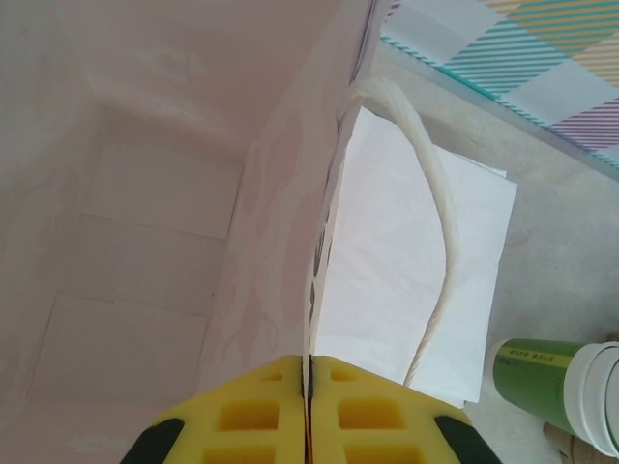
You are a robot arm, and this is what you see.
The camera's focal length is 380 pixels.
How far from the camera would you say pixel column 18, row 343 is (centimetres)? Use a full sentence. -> The camera depth at pixel column 18, row 343 is 22.9 centimetres.
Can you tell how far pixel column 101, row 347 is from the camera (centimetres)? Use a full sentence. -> Pixel column 101, row 347 lies at roughly 27.1 centimetres from the camera.
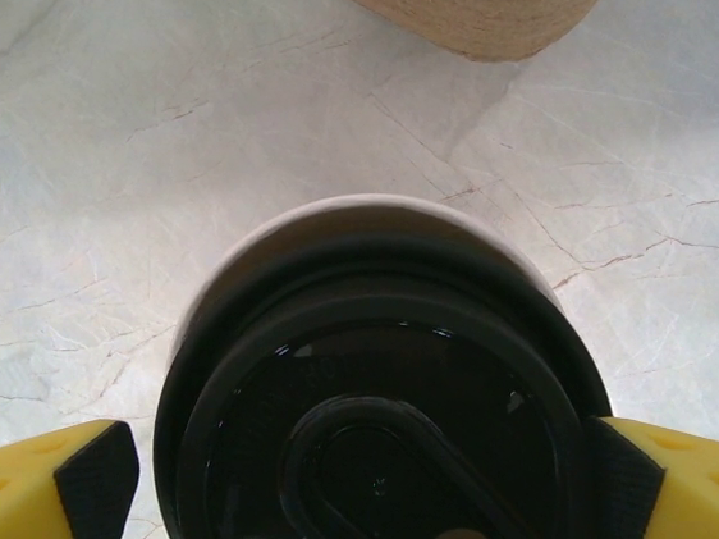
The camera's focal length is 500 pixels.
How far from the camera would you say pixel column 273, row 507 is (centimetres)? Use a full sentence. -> The camera depth at pixel column 273, row 507 is 8.7 centimetres.
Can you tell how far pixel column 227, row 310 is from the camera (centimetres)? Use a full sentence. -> Pixel column 227, row 310 lies at roughly 9.3 centimetres from the camera.
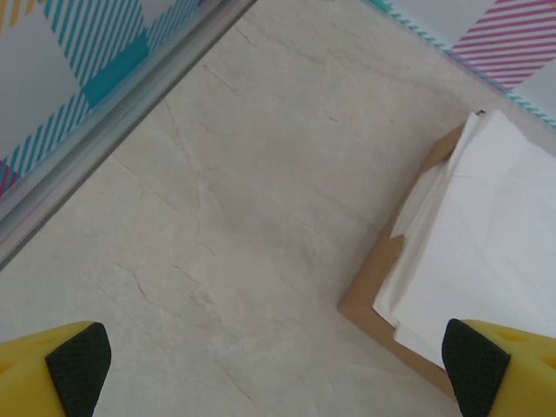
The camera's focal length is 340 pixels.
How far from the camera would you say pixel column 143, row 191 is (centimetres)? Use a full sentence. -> The camera depth at pixel column 143, row 191 is 26.9 centimetres.
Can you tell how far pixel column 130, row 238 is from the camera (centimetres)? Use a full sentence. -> Pixel column 130, row 238 lies at roughly 25.7 centimetres from the camera.
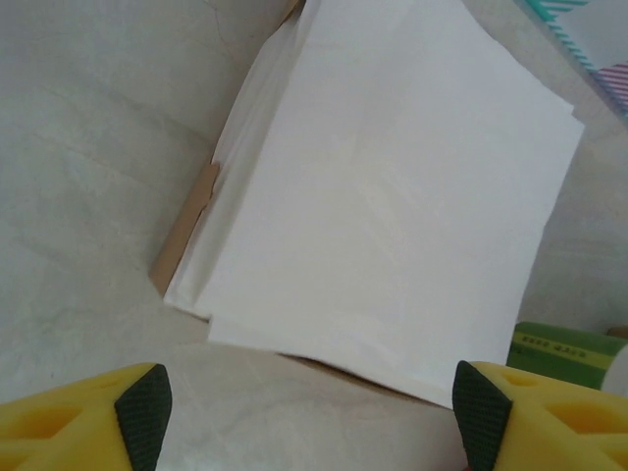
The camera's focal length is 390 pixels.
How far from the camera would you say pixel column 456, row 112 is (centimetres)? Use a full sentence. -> The camera depth at pixel column 456, row 112 is 21.3 centimetres.
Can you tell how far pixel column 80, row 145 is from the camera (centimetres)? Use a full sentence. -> Pixel column 80, row 145 lies at roughly 18.4 centimetres from the camera.
